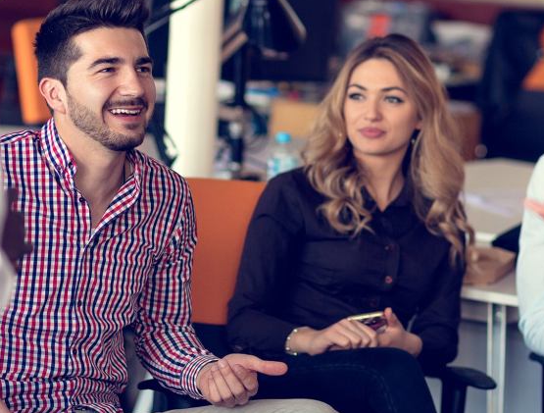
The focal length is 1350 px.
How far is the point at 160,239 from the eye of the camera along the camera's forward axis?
8.81 feet

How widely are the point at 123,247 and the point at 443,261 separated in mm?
818

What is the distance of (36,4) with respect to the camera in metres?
7.71

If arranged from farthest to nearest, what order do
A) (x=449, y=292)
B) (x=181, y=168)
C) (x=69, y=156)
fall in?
(x=181, y=168) > (x=449, y=292) > (x=69, y=156)

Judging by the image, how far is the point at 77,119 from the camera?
8.58 feet

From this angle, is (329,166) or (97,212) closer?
(97,212)

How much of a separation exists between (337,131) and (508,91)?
142 inches

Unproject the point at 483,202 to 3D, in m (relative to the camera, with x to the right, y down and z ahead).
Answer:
(0.62, -0.01, 3.91)

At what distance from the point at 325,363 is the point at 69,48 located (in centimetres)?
82

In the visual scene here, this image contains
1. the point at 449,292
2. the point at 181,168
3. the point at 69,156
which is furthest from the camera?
the point at 181,168

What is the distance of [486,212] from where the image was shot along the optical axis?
380 cm

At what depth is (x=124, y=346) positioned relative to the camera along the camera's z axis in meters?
2.87

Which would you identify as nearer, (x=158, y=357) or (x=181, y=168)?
(x=158, y=357)

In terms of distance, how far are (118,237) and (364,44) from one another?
946mm

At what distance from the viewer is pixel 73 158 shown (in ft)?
8.52

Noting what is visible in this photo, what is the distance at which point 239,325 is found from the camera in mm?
2934

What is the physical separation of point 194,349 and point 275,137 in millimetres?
1568

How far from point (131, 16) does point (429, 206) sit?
35.1 inches

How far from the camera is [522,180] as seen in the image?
427 centimetres

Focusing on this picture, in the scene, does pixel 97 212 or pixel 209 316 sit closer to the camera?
pixel 97 212

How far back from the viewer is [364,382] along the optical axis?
268 cm

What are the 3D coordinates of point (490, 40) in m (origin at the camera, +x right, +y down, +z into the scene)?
(1.14, -0.86, 6.98)

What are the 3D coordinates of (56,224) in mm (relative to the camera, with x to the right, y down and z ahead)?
(-406, 33, 2547)
